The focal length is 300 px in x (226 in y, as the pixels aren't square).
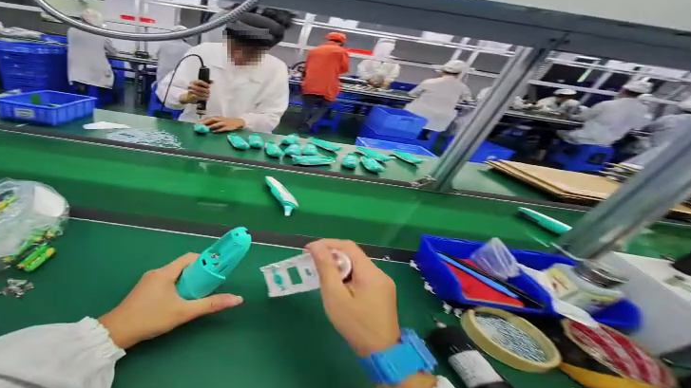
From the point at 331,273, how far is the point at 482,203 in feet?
2.470

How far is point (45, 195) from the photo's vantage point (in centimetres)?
27.9

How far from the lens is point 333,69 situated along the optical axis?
3.136m

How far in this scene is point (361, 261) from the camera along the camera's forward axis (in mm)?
293

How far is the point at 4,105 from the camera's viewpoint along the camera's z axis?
50.5cm

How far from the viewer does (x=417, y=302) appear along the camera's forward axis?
470 mm

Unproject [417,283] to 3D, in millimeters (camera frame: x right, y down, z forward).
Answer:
(90, 168, 518)

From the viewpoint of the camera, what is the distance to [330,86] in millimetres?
3243

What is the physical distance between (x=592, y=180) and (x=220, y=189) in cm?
117.8

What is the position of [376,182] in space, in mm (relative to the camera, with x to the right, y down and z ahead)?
(75, -43, 906)

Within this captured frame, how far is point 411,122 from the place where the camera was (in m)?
3.485

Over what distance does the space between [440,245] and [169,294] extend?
39.5 cm

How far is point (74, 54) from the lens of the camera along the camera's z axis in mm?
2120

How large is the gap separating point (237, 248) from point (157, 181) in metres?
0.978

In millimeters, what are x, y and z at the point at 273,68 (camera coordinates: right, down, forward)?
(-250, -631, 1059)

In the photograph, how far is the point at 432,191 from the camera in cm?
93.0

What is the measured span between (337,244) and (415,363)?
11.5 cm
